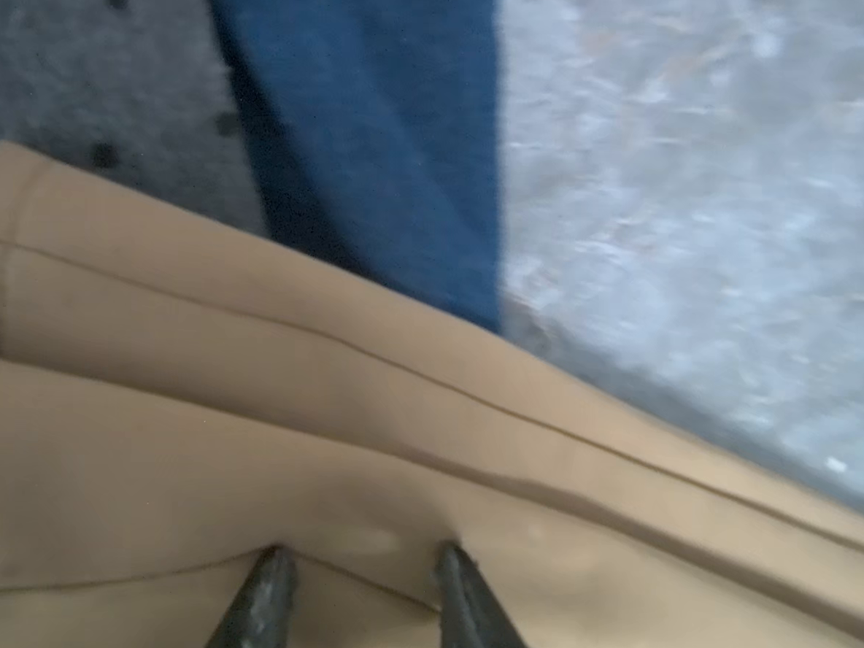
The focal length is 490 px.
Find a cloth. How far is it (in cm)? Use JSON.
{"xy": [195, 454], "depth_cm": 9.7}
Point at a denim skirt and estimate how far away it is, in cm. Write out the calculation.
Position in the image: (362, 74)
Opposite edges: (230, 90), (499, 89)
Size in the image = sqrt((499 - 230)**2 + (90 - 89)**2) = 269 px
Real size ~ 5.7 cm
Depth = focal length * real size / size in the image = 490 * 5.7 / 269 = 10.4 cm
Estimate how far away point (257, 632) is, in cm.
7.1
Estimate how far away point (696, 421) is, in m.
0.12
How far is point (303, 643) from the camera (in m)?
0.10
